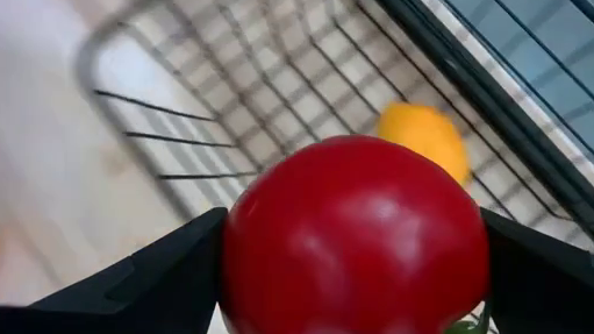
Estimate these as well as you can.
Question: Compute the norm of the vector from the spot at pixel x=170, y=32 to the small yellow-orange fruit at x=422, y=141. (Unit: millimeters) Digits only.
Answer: 234

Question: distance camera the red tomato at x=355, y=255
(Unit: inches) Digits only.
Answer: 2.9

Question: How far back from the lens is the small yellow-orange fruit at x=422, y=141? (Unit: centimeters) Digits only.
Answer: 24.2

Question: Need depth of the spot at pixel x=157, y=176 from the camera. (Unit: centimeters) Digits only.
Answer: 31.3

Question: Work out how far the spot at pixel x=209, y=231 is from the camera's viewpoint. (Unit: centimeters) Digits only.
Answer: 9.1

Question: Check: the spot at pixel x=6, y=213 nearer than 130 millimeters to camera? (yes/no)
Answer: no

